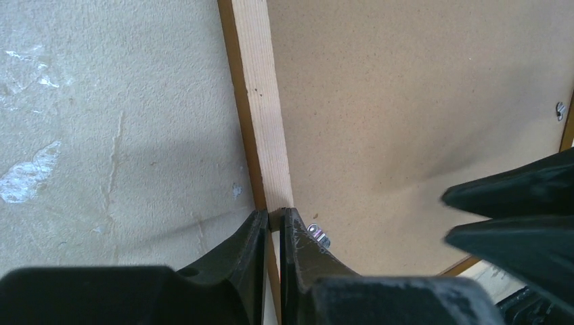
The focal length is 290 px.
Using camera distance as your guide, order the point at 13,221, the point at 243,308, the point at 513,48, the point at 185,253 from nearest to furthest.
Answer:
the point at 243,308
the point at 13,221
the point at 185,253
the point at 513,48

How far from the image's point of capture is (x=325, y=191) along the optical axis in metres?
0.172

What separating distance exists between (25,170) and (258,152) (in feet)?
0.300

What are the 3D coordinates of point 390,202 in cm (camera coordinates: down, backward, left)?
(2.5, -20.1, -6.9)

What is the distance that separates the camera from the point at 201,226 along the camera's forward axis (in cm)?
15.2

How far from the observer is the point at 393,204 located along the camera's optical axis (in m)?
0.203

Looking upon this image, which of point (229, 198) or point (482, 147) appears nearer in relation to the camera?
point (229, 198)

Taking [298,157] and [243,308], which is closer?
[243,308]

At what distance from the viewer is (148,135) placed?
12.8 centimetres

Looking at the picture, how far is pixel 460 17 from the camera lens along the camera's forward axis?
0.182 meters

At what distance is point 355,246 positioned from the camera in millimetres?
197

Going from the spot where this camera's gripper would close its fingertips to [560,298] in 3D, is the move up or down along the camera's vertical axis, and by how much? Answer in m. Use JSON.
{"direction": "down", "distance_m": 0.042}

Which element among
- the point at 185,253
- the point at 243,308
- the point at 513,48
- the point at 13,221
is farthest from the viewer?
the point at 513,48

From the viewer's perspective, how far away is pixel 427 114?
0.193 m

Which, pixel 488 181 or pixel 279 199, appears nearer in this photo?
pixel 279 199

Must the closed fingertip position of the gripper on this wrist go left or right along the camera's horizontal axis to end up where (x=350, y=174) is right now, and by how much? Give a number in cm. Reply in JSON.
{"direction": "right", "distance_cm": 4.4}

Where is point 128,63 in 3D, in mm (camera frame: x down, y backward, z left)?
(-41, -117, 66)

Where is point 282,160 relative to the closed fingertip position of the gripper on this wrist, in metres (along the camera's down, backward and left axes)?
(-0.028, 0.007, -0.003)

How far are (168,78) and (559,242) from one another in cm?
19.4

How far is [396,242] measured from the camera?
0.217 metres

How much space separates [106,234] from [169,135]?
5.4 centimetres

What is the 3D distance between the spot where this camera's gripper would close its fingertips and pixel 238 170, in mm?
30

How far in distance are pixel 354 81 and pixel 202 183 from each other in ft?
0.319

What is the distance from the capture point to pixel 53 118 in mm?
111

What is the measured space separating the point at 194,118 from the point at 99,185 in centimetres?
5.0

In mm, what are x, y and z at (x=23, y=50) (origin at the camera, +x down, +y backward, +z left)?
(-41, -102, 95)

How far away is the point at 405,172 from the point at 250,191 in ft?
0.358
